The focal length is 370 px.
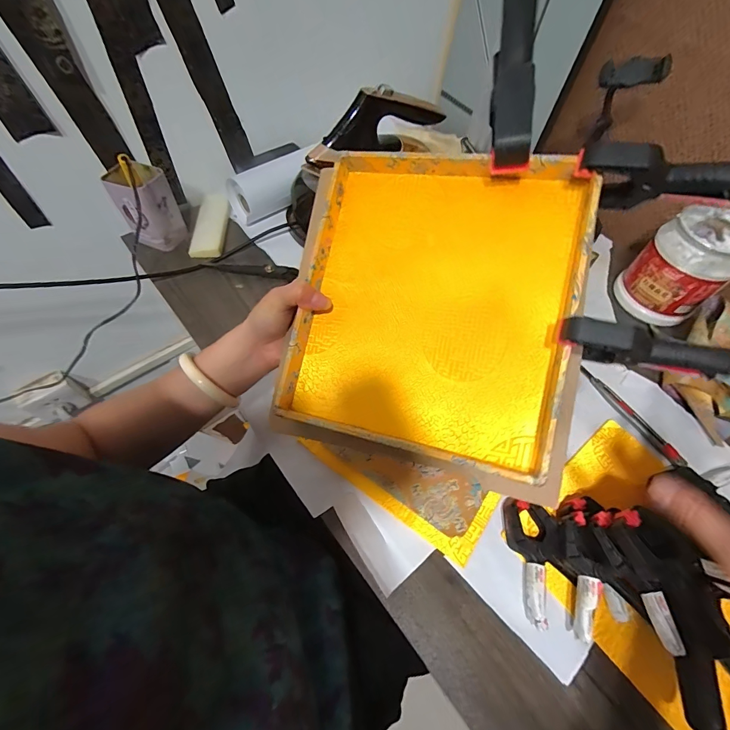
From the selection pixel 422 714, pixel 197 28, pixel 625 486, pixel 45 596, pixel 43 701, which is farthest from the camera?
pixel 422 714

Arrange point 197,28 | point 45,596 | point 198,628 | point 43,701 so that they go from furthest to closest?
point 197,28, point 198,628, point 45,596, point 43,701

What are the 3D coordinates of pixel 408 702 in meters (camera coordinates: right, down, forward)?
(0.101, 0.793, 0.863)

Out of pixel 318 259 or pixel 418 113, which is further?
pixel 418 113

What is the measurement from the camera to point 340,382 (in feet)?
1.135

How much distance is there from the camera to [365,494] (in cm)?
42.9

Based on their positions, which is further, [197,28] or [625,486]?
[197,28]

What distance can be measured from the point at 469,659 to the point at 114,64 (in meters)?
0.786

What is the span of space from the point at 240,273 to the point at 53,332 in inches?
15.44

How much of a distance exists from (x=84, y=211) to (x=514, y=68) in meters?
0.604

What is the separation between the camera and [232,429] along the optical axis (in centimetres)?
118.3

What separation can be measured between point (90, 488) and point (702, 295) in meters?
0.732

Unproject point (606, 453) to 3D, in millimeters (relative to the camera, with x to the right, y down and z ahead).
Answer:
(303, 111, 462)

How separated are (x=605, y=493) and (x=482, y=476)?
14.7 cm

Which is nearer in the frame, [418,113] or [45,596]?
[45,596]

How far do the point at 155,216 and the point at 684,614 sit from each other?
0.785 metres

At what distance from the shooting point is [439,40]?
725 mm

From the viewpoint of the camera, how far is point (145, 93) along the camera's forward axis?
50.3cm

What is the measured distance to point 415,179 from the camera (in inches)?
13.90

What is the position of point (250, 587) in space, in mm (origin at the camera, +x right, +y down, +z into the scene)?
(-86, 168, 278)

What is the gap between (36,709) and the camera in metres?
0.140

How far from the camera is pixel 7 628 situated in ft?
0.498

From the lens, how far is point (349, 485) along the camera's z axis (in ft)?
1.428
